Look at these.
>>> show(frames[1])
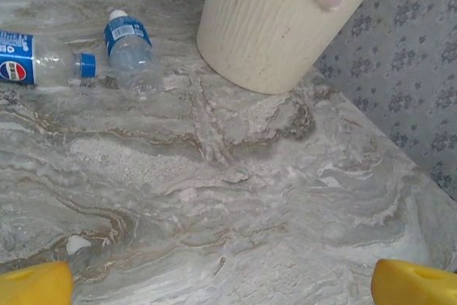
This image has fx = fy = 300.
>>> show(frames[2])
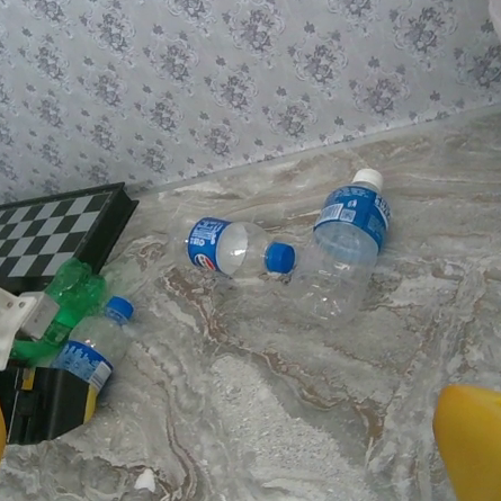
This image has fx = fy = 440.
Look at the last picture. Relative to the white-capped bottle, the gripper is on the left.
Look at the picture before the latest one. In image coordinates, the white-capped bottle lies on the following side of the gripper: left.
